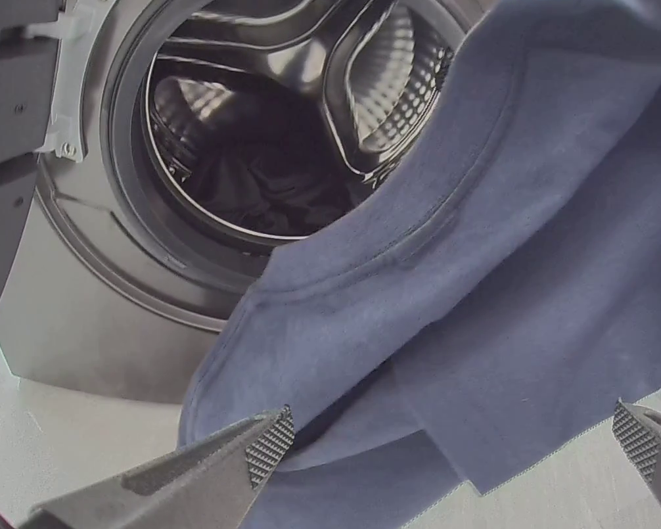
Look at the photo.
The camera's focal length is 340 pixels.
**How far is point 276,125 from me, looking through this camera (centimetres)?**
52.0

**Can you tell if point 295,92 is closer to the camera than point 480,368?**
no

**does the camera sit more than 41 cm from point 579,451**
yes

